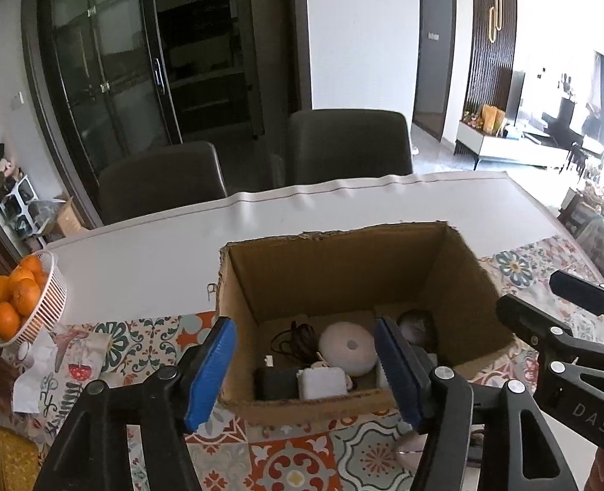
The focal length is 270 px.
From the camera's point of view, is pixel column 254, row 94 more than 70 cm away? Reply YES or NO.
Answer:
YES.
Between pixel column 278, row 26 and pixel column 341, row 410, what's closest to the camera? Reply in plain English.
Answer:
The nearer one is pixel column 341, row 410.
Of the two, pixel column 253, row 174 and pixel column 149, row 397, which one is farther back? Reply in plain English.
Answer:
Pixel column 253, row 174 lies farther out.
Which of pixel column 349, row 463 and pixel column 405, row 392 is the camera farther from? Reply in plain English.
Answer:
It's pixel column 349, row 463.
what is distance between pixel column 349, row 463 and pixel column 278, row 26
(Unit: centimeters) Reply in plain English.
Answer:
Close to 165.9 cm.
